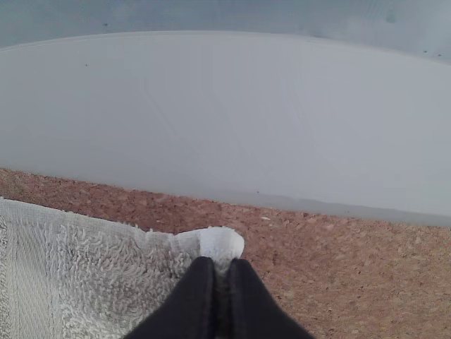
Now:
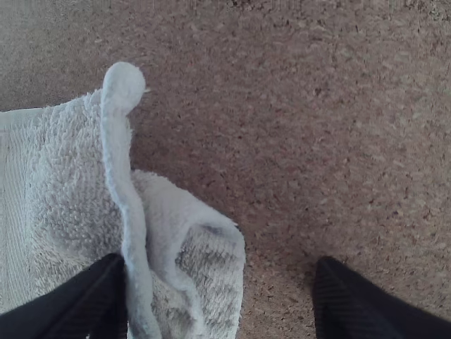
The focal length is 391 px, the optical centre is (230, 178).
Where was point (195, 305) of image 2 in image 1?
out of view
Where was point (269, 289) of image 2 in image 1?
out of view
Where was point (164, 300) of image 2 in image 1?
out of view
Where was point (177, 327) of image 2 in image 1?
out of view
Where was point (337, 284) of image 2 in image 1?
on the gripper
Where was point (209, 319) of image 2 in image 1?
out of view
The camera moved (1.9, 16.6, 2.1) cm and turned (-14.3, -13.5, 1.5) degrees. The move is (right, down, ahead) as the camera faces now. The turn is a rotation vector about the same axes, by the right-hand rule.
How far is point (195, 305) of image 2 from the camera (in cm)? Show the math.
In image 1: out of view, so can't triangulate
Estimated depth ≈ 10.8 cm
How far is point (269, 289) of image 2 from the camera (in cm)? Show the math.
In image 1: out of view, so can't triangulate
Estimated depth ≈ 11.0 cm
